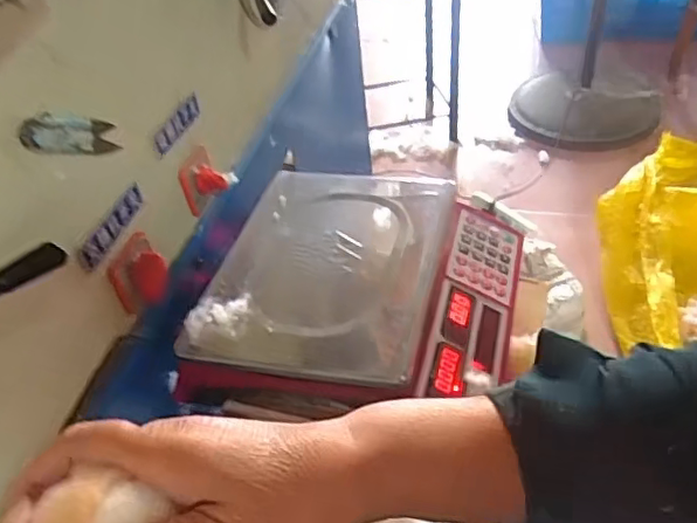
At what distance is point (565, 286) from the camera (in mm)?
1245

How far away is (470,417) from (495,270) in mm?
446

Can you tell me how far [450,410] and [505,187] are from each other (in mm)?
1391

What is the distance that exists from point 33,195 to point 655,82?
73.60 inches

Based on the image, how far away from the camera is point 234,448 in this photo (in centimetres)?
26.9

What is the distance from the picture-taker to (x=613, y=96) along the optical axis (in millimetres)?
1793

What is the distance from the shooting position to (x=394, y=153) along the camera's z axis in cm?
177.2

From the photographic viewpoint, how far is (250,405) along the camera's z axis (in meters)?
0.701

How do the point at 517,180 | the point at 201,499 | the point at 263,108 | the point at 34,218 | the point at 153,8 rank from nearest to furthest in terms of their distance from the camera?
the point at 201,499
the point at 34,218
the point at 153,8
the point at 263,108
the point at 517,180

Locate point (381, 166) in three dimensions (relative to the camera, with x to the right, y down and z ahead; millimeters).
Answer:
(92, -258, 1776)

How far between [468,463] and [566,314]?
3.312 feet

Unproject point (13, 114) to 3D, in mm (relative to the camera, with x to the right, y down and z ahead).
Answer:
(-234, -104, 476)

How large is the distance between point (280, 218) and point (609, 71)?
1.436 meters

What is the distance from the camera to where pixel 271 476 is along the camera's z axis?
0.263 m

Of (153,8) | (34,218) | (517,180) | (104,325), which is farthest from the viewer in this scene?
(517,180)

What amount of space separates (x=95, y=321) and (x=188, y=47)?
33.2cm

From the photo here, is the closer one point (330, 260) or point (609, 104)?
point (330, 260)

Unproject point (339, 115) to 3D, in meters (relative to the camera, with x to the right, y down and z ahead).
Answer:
(-0.021, -0.378, 1.688)

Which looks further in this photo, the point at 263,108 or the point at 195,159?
the point at 263,108

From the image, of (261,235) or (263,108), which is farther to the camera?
(263,108)

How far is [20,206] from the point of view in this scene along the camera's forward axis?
0.493m

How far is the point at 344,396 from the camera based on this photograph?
60.0 cm

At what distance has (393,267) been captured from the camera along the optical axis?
0.681 m
